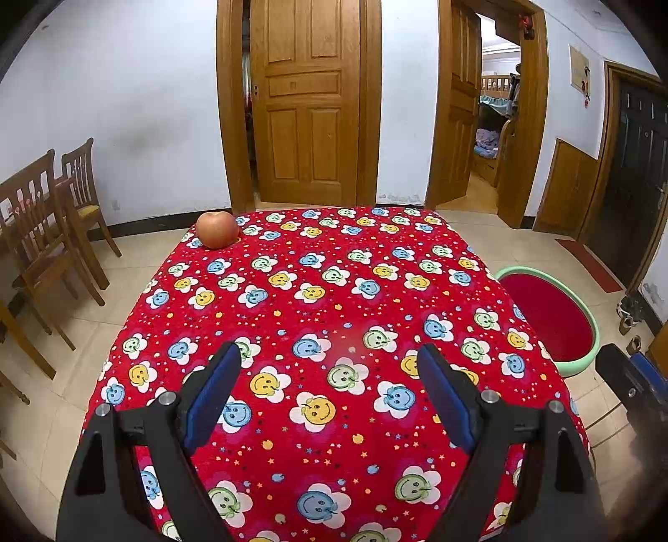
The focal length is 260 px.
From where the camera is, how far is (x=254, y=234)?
0.454 m

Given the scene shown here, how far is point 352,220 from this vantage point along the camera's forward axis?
0.490 m

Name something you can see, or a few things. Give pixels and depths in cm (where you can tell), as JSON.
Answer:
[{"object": "closed wooden door", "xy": [307, 104], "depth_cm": 147.5}, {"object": "open doorway", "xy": [493, 125], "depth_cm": 279.6}, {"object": "bin", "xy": [589, 325]}, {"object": "red smiley-flower cloth", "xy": [334, 300], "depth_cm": 31.3}, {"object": "apple", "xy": [216, 228], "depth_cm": 39.5}]

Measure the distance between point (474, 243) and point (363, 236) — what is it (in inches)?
56.00

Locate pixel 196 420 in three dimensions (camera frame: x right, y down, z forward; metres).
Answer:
(-0.042, 0.045, 0.063)

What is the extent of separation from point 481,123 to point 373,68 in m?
3.236

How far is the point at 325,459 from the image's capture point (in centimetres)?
16.5

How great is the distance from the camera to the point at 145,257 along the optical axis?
143.7cm

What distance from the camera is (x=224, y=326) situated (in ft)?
0.912

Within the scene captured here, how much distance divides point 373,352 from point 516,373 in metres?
0.168

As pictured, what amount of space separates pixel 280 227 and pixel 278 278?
16.2 centimetres

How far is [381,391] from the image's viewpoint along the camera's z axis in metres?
0.215

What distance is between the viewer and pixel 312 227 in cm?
46.9

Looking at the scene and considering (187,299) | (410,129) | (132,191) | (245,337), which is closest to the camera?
(245,337)

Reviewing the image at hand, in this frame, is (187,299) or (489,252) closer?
(187,299)

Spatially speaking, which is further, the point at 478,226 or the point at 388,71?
the point at 478,226

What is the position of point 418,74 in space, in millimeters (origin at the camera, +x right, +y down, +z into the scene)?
(523, -1194, 1107)

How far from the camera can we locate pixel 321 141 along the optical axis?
162.1 cm
